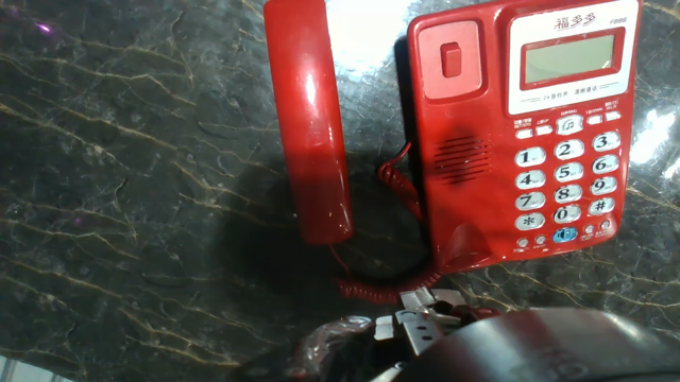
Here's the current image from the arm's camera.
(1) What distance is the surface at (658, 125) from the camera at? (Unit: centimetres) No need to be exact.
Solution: The depth is 41 cm.
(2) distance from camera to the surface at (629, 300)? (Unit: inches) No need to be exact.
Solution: 18 in or so.
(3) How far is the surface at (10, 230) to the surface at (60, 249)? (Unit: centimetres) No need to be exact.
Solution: That's roughly 5 cm.
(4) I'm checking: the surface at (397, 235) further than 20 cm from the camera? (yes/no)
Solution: yes
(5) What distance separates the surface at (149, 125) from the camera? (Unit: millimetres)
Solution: Approximately 403 mm.
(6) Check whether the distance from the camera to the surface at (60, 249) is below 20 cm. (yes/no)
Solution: no
